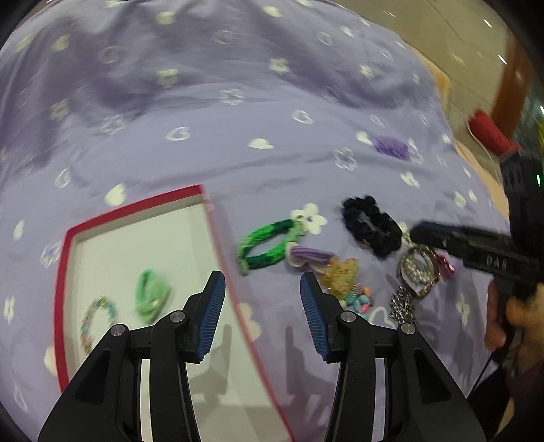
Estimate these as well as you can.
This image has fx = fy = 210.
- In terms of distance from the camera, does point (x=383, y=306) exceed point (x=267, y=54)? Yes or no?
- no
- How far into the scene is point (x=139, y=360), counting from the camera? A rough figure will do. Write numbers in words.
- six centimetres
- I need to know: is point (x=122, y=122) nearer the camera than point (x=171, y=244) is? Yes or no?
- no
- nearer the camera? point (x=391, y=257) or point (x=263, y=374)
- point (x=263, y=374)
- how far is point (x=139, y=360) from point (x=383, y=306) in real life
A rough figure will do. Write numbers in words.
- twenty-two centimetres
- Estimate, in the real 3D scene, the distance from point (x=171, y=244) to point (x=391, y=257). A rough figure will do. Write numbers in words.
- twenty-six centimetres
